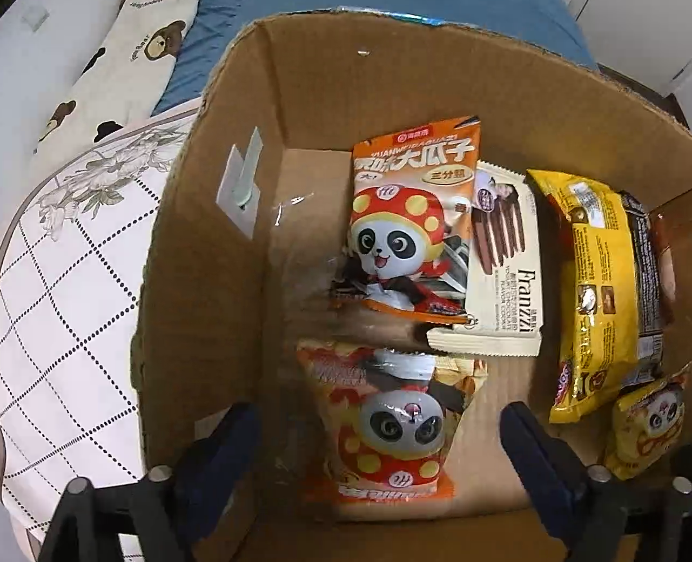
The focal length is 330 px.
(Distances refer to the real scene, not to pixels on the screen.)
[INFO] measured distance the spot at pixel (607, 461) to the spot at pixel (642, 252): 151 millimetres
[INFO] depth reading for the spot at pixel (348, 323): 185 millimetres
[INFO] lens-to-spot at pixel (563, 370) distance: 157 millimetres
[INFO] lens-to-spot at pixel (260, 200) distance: 173 millimetres
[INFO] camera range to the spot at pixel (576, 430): 169 millimetres
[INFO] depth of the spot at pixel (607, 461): 153 millimetres
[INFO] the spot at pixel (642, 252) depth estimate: 158 millimetres
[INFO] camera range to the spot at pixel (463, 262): 146 millimetres
